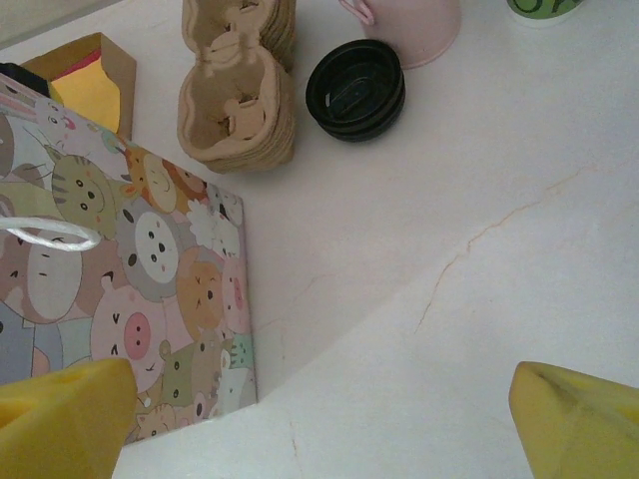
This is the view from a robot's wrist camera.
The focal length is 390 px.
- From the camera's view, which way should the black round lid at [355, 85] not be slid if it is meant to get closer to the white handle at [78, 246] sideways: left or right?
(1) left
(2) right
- 2
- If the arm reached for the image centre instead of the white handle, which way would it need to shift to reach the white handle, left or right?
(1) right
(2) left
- 2
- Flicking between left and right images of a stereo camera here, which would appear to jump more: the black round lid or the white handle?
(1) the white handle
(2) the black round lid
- 1
